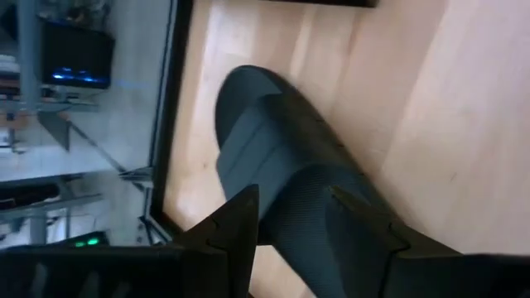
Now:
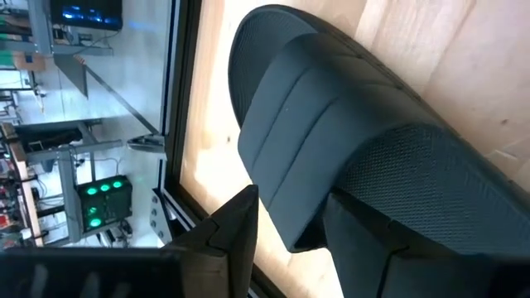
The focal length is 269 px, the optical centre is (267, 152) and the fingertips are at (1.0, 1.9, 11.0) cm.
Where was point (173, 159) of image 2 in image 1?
[158, 187]
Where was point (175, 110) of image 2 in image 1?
[162, 145]
